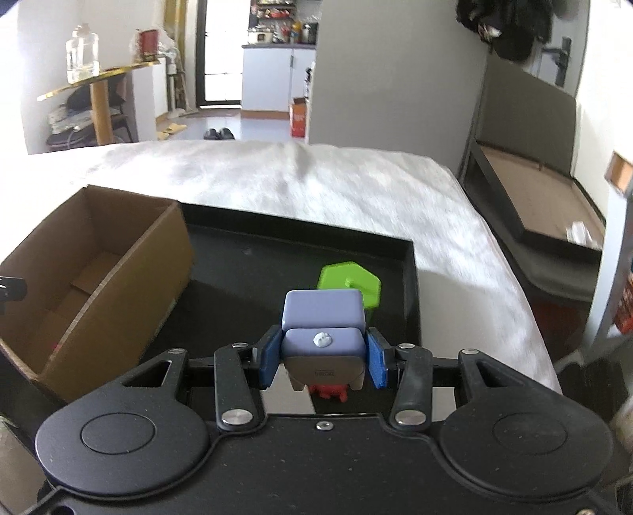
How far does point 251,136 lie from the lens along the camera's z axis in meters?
1.995

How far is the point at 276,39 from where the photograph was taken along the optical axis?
197.9cm

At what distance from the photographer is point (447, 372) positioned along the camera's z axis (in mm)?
83

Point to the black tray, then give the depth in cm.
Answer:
[253,269], 30.1 cm

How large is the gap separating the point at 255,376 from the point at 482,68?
1.628 m

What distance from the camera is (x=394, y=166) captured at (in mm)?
556

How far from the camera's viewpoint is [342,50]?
114.1 centimetres

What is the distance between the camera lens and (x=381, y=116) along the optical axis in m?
1.344

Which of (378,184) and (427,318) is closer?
(427,318)

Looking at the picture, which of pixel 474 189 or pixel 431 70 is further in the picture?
pixel 431 70

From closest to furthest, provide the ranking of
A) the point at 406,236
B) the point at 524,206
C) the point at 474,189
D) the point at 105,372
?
the point at 105,372 → the point at 406,236 → the point at 524,206 → the point at 474,189

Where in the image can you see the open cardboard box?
(119, 254)

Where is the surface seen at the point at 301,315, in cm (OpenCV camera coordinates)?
(-1.0, 2.4, 12.6)

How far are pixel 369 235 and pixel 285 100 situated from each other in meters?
2.424

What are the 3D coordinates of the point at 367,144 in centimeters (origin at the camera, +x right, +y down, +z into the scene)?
(21.8, -60.1, 144.4)

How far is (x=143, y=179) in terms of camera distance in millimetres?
476

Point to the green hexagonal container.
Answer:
[352, 283]

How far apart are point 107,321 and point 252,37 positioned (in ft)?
8.780

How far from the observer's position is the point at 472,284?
314 millimetres

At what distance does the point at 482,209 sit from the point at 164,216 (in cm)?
56.9

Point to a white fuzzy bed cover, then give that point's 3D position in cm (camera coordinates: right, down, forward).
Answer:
(317, 186), at (-1.4, -12.1, 47.9)

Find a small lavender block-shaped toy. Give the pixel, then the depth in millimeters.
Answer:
(323, 323), 123 millimeters
